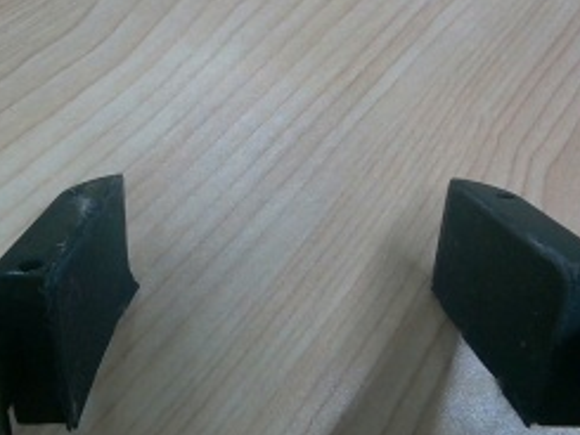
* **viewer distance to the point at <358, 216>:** 12.0 cm.
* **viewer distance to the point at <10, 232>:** 11.0 cm.
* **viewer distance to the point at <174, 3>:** 14.2 cm.
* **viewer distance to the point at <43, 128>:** 12.2 cm.
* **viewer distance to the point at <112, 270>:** 8.4 cm.
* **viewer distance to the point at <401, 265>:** 11.6 cm.
